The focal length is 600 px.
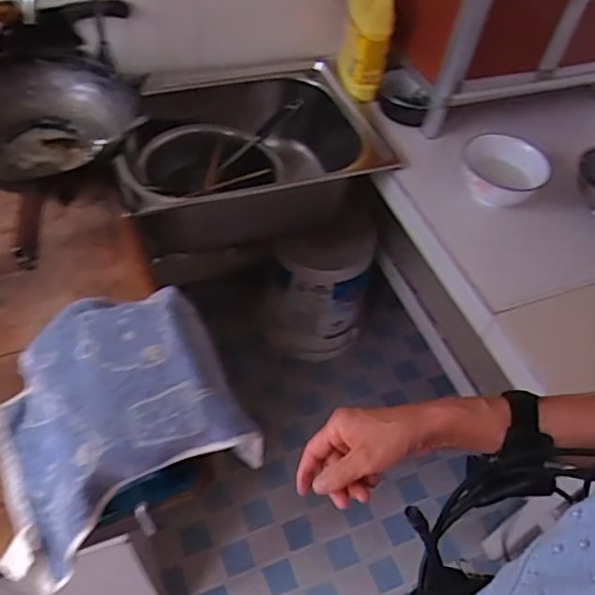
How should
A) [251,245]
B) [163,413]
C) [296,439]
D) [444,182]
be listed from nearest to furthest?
[163,413] < [444,182] < [251,245] < [296,439]

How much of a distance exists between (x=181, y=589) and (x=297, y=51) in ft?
3.896

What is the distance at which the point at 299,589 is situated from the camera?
129.5cm

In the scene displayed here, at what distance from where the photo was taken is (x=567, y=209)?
1130 mm

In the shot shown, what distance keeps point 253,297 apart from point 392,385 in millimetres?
512

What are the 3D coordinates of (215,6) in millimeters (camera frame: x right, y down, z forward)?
(-161, -571, 1172)

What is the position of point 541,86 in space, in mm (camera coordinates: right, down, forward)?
(504, -434, 1233)

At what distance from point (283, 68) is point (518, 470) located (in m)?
1.082

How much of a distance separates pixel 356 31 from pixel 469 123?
290mm

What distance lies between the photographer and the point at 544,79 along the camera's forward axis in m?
1.221

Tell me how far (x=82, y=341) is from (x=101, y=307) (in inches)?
1.96

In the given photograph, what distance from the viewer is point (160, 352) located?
0.648 m

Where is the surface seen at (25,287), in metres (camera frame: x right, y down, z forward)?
(-0.383, -0.014, 0.844)

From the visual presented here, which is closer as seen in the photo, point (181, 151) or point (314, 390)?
point (181, 151)

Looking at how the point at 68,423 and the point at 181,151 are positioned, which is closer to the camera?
the point at 68,423

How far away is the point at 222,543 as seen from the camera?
1333 mm

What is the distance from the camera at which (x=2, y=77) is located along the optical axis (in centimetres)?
102.6

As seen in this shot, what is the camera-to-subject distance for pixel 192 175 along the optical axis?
1299mm

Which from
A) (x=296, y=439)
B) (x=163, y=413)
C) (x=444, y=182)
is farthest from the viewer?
(x=296, y=439)

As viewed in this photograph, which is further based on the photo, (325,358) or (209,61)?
(325,358)

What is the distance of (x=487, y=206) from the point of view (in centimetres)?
108.1

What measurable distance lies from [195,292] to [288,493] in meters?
0.651

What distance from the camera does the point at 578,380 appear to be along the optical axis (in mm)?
992
